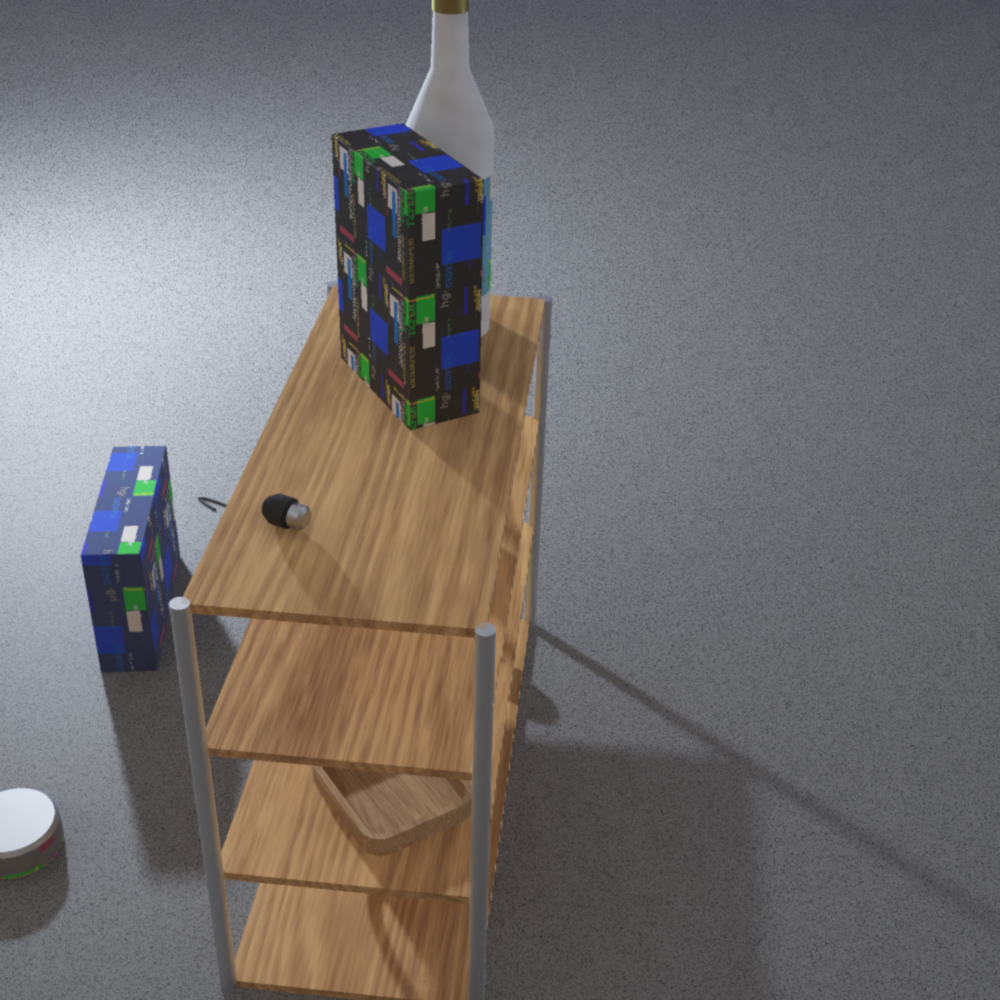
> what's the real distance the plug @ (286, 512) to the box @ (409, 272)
0.21 m
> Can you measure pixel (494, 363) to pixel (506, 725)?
0.40 m
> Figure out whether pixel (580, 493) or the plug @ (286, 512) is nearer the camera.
the plug @ (286, 512)
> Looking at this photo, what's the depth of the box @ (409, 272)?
1.05 m
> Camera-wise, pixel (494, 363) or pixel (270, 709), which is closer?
pixel (270, 709)
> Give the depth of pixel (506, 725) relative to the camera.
1.41 m
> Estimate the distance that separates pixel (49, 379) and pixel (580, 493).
0.80 m
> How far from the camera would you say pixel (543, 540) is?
1.70 m
